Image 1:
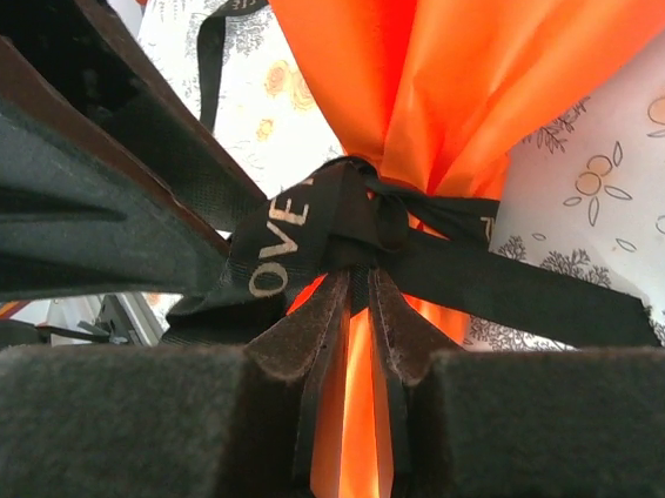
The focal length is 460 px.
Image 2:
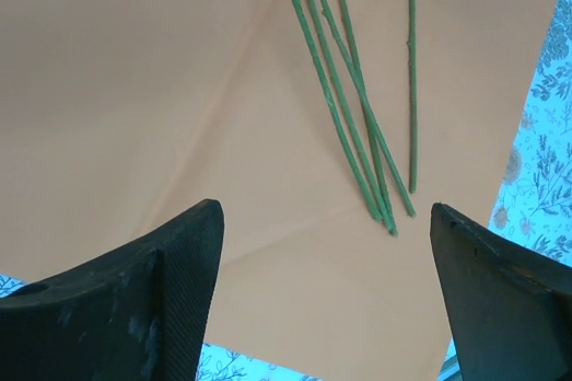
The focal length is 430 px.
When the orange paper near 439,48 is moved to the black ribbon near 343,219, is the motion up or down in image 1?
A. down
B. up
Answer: A
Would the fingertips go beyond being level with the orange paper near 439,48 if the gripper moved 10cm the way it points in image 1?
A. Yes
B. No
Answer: A
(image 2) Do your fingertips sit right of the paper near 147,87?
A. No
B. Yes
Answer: B
